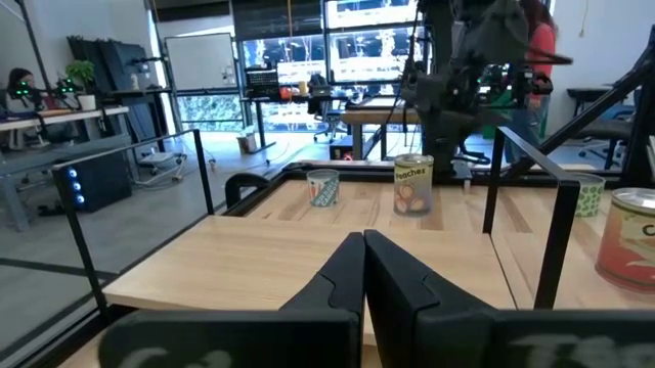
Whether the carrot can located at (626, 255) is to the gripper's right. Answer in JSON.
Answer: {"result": true}
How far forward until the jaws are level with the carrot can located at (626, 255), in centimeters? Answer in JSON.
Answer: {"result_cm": 22.4}
